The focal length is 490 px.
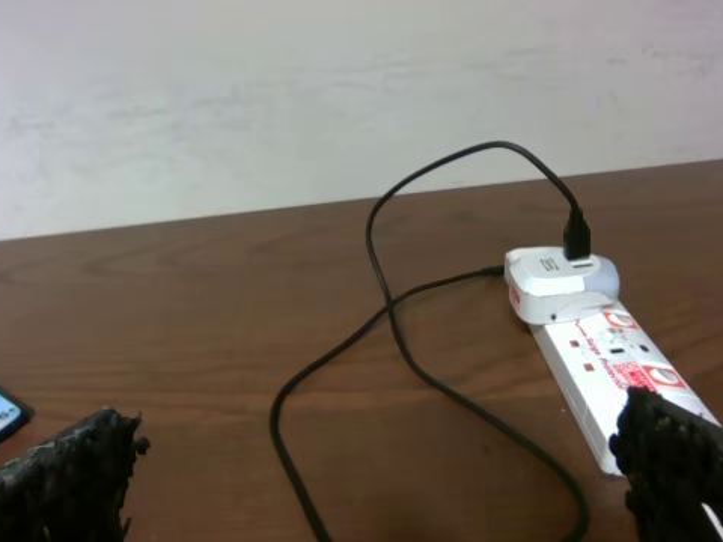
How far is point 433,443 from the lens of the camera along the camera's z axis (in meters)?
0.293

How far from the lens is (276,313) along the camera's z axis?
1.403ft

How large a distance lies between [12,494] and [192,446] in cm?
26.9

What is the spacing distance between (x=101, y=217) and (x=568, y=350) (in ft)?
1.870

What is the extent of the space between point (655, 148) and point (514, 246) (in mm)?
259

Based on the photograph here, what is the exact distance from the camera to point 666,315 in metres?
0.362

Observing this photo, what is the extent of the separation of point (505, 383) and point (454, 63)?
0.365m

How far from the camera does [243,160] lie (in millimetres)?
581

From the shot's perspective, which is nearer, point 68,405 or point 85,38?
point 68,405

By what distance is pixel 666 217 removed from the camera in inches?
18.92

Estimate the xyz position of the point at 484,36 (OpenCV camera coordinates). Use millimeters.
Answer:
(131, -250, 518)

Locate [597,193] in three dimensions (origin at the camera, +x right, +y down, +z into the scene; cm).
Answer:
(26.4, -8.7, 54.5)

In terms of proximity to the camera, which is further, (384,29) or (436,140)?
(436,140)

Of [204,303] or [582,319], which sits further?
[204,303]

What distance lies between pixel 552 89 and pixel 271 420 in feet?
1.522

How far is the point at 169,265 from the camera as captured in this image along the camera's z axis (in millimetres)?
529

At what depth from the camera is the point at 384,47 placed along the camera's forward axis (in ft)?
1.713

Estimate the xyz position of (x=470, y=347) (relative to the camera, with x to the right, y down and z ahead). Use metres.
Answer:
(0.080, 0.056, 0.360)

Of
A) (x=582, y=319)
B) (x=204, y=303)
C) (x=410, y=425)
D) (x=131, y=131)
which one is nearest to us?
(x=410, y=425)

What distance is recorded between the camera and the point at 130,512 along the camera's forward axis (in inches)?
10.95

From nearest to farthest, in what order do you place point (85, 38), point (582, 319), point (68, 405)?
1. point (582, 319)
2. point (68, 405)
3. point (85, 38)

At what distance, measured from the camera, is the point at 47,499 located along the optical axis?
7.0cm

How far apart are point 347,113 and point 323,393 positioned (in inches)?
13.50
